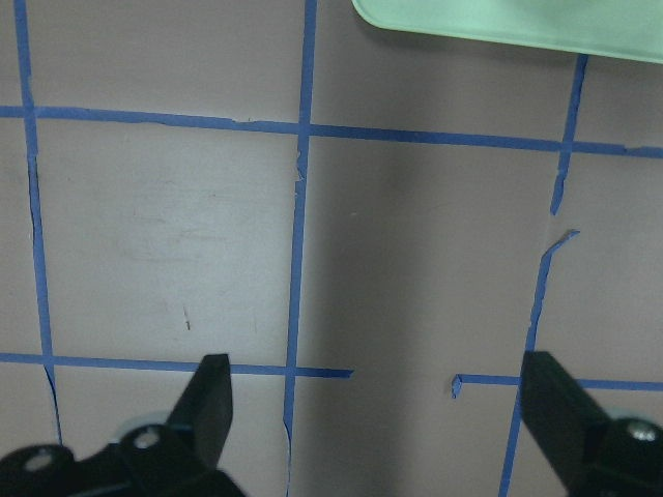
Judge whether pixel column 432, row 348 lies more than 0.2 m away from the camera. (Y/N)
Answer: Y.
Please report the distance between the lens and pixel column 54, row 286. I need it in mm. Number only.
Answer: 449
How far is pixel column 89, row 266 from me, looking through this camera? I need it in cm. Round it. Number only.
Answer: 45
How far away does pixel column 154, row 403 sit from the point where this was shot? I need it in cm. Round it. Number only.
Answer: 48
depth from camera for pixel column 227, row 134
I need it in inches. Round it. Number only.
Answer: 17
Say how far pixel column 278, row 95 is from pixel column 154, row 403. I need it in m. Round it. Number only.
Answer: 0.32
